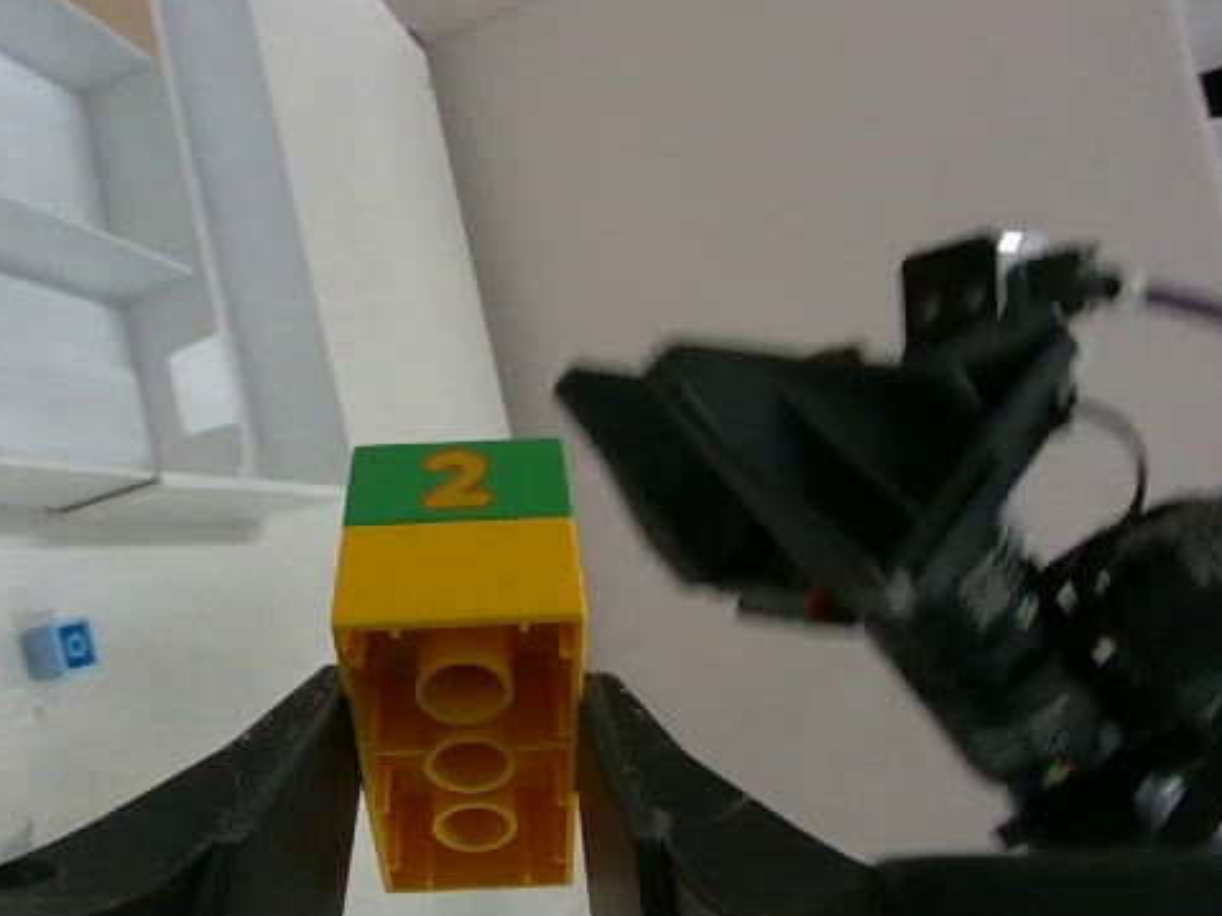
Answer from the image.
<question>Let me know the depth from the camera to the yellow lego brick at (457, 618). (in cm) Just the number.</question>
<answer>12.1</answer>
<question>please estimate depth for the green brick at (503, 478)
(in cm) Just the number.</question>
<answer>13.8</answer>
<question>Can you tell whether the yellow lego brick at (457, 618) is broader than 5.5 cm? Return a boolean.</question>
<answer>False</answer>
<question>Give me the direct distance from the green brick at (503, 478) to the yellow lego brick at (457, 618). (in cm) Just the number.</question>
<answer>2.6</answer>
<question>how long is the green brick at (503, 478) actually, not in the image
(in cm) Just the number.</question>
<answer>3.0</answer>
